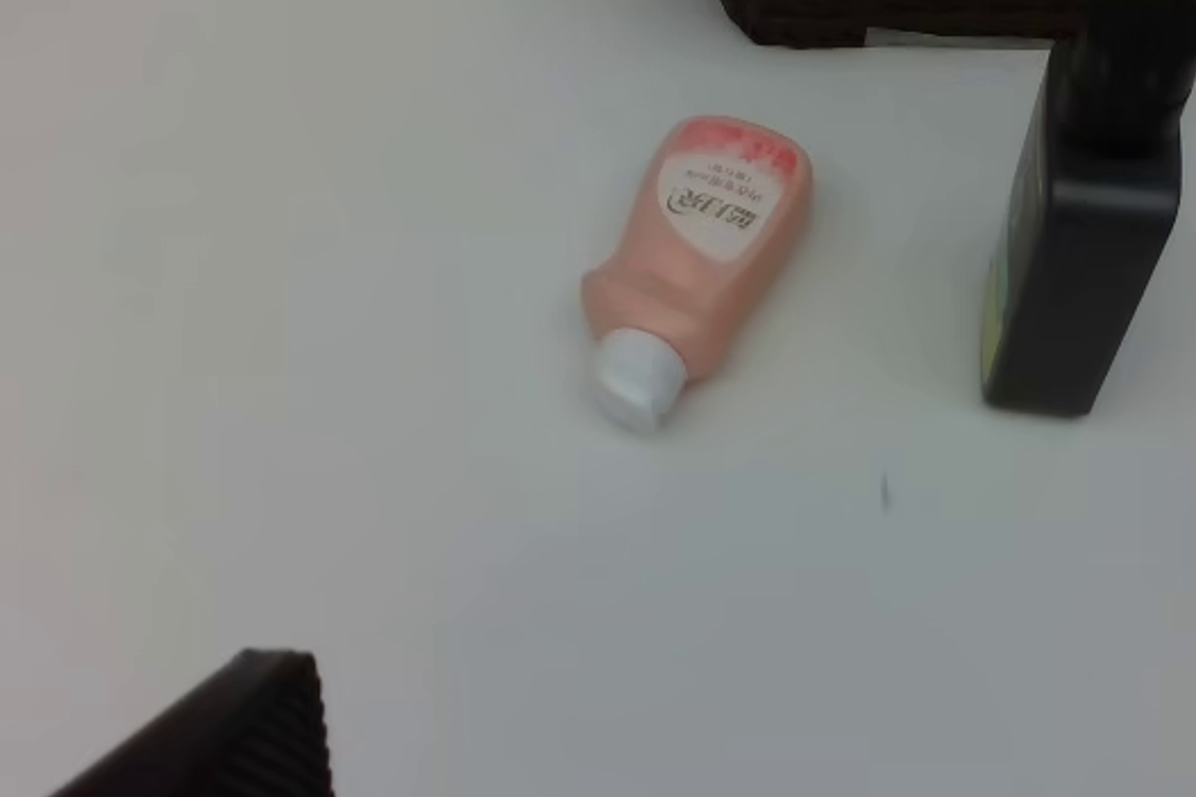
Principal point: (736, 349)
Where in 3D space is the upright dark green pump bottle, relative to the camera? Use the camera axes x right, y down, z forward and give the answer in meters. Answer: (0.091, -0.026, 0.360)
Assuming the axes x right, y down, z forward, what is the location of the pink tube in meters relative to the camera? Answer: (-0.011, -0.028, 0.427)
